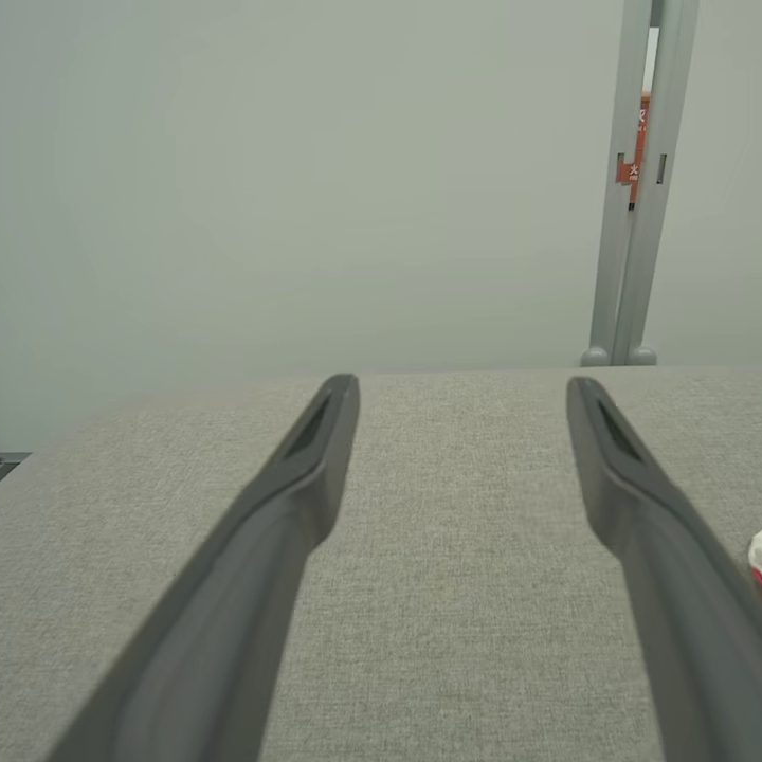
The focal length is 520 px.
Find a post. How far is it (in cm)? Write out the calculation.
Position in the image: (613, 274)
Opposite edges: (608, 179), (670, 186)
Apparent span = sqrt((670 - 608)^2 + (186 - 179)^2) = 62 px
Physical span: about 7.8 cm
Distance from the camera = focal length * physical span / apparent span = 520 * 7.8 / 62 = 65.4 cm
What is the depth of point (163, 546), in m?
0.271
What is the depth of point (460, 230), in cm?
66.8
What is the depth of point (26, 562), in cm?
27.0
